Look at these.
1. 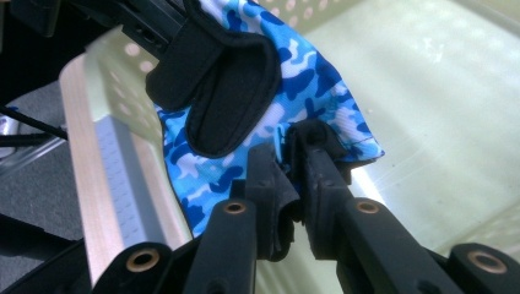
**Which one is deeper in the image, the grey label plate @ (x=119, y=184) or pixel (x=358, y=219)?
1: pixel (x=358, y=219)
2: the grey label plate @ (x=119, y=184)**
2: the grey label plate @ (x=119, y=184)

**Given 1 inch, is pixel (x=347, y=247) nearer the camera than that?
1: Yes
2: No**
2: No

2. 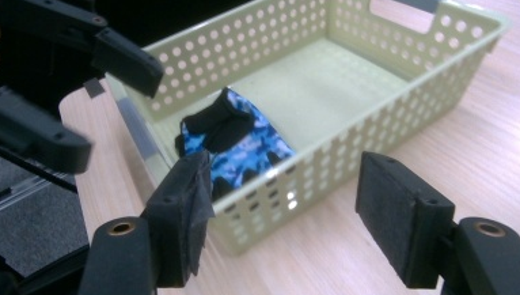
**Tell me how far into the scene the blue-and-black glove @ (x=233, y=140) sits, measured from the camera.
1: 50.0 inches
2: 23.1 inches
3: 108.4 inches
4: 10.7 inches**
4: 10.7 inches

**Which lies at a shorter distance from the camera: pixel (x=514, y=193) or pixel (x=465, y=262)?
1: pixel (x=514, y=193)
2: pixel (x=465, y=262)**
2: pixel (x=465, y=262)

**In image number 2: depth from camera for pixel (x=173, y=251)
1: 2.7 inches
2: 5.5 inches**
1: 2.7 inches

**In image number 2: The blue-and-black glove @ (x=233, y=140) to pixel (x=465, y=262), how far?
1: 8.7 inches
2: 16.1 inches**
1: 8.7 inches

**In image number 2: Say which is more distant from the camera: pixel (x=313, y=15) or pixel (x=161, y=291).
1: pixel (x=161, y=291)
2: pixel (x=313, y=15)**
2: pixel (x=313, y=15)

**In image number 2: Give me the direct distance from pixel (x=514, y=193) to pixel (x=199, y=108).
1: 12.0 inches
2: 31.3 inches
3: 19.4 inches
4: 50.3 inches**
1: 12.0 inches

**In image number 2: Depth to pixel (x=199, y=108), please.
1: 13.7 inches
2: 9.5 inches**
1: 13.7 inches

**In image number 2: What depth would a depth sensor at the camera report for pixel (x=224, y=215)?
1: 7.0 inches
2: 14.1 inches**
1: 7.0 inches

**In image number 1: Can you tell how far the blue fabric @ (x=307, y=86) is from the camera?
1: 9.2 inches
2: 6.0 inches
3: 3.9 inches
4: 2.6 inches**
3: 3.9 inches

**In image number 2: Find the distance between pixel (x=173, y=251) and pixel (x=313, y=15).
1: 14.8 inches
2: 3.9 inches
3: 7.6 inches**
1: 14.8 inches

